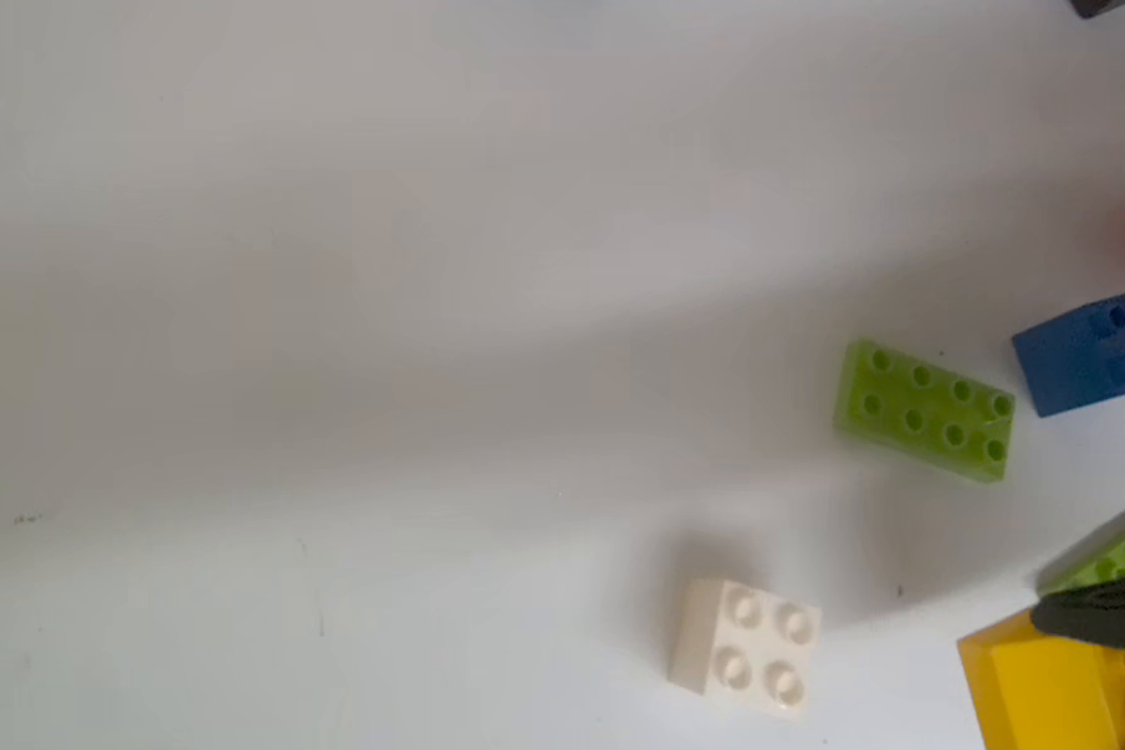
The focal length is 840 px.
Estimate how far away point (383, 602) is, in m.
0.26
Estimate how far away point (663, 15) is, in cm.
32.8
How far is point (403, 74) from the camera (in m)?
0.30
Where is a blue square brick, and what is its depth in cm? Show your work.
Position in the image: (1100, 351)
Edge pixels: (1086, 305), (1114, 397)
Span in the image = √((1114 - 1086)² + (397 - 305)²) = 96 px
Real span ≈ 3.1 cm
Distance = focal length × real span / span in the image = 840 × 3.1 / 96 = 27.1 cm
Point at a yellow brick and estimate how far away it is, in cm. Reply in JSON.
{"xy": [1067, 709], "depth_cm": 20.6}
